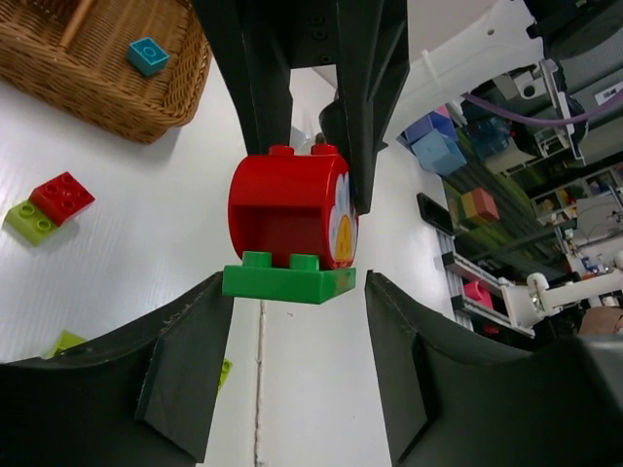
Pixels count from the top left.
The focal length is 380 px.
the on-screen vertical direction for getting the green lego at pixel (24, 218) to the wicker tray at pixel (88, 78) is up
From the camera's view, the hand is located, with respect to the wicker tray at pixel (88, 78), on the right.
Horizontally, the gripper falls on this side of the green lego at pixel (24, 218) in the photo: right
